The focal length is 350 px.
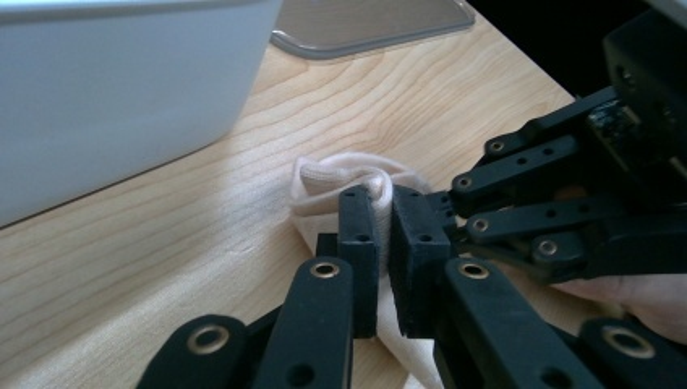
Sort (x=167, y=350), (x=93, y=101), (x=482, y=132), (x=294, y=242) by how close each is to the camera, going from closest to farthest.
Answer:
(x=167, y=350) → (x=93, y=101) → (x=294, y=242) → (x=482, y=132)

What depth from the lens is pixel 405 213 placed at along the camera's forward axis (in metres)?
0.08

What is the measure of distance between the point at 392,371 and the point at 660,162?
114 millimetres

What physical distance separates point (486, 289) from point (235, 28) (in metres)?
0.10

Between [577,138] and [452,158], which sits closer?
[577,138]

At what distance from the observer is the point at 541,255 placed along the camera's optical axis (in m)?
0.11

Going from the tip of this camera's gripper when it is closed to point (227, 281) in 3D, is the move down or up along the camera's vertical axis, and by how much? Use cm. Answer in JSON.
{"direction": "down", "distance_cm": 2.4}

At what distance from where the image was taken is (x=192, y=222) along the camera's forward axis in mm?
135

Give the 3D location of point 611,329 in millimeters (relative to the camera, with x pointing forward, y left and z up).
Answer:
(55, -42, -21)

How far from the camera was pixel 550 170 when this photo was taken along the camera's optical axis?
14.1 cm

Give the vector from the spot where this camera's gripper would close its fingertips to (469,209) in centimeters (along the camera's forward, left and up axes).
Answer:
(3.4, -4.3, 0.1)

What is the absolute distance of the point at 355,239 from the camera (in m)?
0.07

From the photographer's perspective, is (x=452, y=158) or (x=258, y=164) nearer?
(x=258, y=164)

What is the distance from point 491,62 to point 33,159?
39.0 centimetres

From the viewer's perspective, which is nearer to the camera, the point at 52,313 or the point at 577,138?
the point at 52,313

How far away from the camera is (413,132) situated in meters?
0.23

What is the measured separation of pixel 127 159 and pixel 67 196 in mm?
21

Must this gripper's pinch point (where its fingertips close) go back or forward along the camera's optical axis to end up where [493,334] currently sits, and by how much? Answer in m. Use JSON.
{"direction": "back", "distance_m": 0.062}

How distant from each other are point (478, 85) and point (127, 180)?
296 millimetres

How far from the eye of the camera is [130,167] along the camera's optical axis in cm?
12.5

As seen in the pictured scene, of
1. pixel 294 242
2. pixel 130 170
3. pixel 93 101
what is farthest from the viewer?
pixel 294 242

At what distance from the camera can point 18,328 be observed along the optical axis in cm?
9.7

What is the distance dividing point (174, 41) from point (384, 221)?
0.238ft

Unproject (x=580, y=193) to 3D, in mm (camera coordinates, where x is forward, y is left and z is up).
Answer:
(141, -96, 1)

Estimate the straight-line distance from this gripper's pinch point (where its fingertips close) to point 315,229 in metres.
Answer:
0.02

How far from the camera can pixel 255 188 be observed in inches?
6.14

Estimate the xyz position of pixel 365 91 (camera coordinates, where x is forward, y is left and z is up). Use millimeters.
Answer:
(235, -14, 69)
